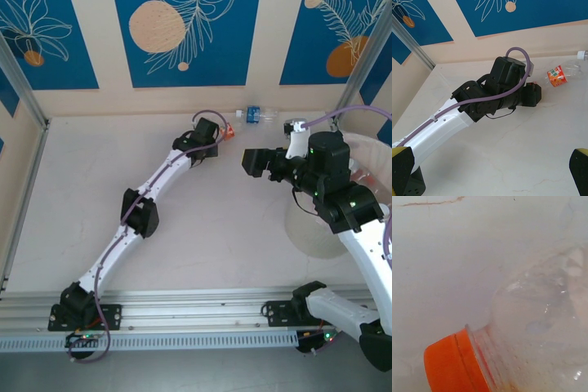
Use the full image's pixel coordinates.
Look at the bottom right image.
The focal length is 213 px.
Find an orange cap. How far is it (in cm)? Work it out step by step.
Pixel: (460, 376)
Opposite edges: (431, 388), (479, 368)
Span in the image = √((479 - 431)² + (388 - 368)²) = 52 px
Real span ≈ 1.6 cm
Distance = focal length × real span / span in the image = 213 × 1.6 / 52 = 6.6 cm
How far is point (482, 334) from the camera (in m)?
0.107
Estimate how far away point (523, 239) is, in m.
0.134
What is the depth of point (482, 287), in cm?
11.9
